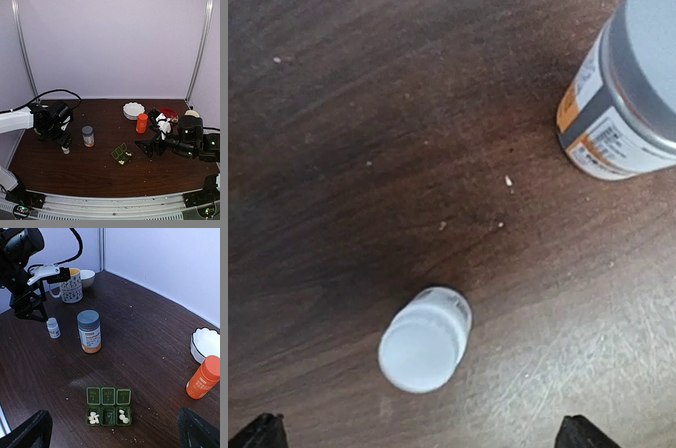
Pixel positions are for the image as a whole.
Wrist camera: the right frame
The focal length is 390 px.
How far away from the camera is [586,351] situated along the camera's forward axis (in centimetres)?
18.5

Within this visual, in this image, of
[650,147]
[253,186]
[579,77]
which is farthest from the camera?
[253,186]

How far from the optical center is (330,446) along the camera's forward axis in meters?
0.20

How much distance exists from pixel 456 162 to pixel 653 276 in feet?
0.39

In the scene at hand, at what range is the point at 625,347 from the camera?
183 millimetres

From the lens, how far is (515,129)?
18.8 centimetres

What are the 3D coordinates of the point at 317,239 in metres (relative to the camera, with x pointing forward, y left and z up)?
(0.199, 0.073, -0.008)

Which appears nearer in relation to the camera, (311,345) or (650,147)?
(650,147)

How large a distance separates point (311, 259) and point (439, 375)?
0.342 feet

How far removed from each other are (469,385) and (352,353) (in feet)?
0.22

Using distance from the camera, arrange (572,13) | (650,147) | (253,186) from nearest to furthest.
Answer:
(650,147)
(572,13)
(253,186)

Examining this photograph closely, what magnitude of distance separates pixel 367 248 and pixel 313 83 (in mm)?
99

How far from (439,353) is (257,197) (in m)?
0.14

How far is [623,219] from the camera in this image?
182 millimetres

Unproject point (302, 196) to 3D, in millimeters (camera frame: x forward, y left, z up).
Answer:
(200, 82, 16)

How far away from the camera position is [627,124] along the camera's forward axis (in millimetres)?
102

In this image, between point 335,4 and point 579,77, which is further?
point 335,4

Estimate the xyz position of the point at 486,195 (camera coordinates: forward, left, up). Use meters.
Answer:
(0.190, -0.017, 0.014)

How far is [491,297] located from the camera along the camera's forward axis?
7.48 inches

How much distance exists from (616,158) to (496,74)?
0.08 m

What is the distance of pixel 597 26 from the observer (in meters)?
0.18

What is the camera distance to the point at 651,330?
18.1 cm
